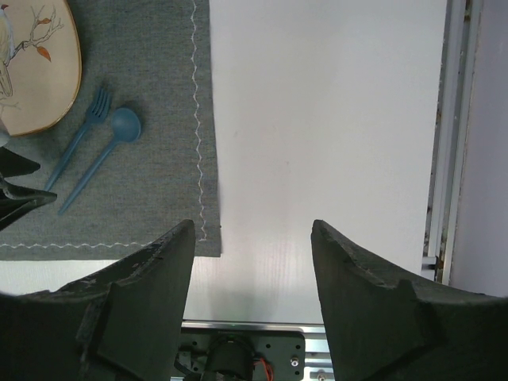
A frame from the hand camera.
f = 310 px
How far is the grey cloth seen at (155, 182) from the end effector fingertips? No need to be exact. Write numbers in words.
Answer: twenty-eight centimetres
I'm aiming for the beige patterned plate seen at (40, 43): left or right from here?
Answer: left
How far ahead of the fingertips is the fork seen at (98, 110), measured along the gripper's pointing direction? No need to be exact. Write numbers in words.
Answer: twenty-four centimetres
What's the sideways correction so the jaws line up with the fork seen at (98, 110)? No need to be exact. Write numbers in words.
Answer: nineteen centimetres left
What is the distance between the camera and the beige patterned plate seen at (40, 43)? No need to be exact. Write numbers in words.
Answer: thirty-six centimetres
